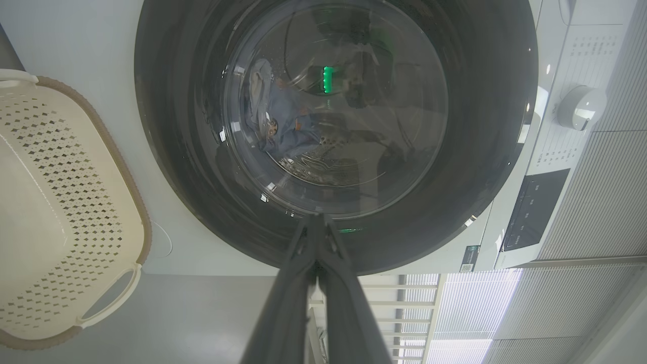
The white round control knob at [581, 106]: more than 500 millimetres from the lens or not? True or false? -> False.
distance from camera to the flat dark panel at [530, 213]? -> 394 millimetres.
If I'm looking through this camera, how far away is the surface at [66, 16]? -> 284 millimetres.
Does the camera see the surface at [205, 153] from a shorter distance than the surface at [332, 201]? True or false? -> True.
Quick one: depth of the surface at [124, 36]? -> 294 millimetres.
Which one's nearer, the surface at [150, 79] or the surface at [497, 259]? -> The surface at [150, 79].
